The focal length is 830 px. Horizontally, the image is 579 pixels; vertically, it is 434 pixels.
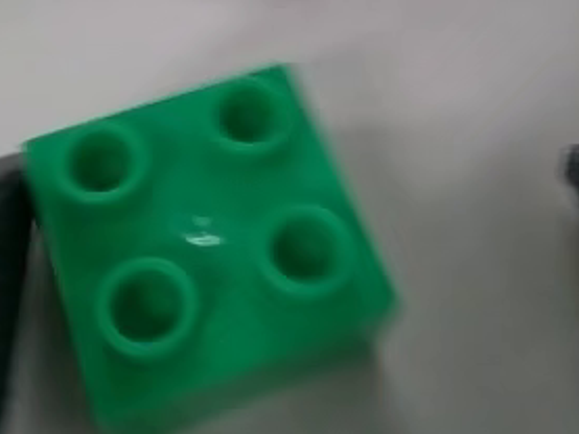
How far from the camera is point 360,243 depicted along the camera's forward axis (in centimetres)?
9.2

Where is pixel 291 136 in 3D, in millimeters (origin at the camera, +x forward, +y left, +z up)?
(95, 0, 9)

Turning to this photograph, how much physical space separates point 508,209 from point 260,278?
0.134 feet

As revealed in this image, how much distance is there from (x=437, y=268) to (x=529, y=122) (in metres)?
0.027

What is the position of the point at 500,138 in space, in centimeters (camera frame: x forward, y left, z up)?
(11.6, -2.9, 1.1)

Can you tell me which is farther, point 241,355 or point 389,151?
point 389,151

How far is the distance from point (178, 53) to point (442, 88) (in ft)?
0.128

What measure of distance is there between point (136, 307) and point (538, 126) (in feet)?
0.205

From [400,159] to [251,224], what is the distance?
0.102ft

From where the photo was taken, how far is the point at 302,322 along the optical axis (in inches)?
3.47

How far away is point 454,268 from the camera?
108 millimetres

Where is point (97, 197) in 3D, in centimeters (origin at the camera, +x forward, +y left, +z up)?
(8.9, 2.1, 0.2)

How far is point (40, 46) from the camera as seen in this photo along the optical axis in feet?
0.394

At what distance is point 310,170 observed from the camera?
0.310 ft

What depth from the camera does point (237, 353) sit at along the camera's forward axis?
3.40 inches

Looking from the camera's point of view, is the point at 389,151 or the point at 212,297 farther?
the point at 389,151

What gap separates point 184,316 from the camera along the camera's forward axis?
0.085 m

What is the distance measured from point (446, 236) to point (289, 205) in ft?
0.096

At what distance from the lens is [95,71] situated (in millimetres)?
119

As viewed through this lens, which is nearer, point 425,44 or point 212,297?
point 212,297

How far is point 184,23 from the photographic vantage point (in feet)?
0.402
